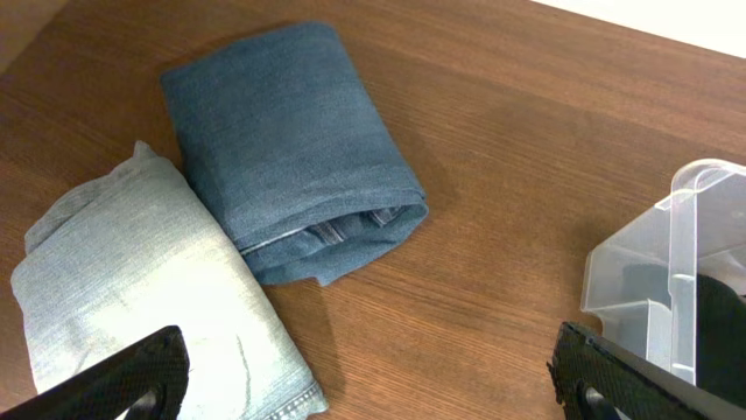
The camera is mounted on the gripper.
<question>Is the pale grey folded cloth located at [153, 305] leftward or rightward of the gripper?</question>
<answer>The pale grey folded cloth located at [153, 305]? left.</answer>
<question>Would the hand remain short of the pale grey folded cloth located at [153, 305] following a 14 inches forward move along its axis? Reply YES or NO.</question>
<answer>NO</answer>
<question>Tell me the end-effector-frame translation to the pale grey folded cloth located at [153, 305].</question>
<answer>Go 6.5 inches left, 4.5 inches down and 5.9 inches forward.</answer>
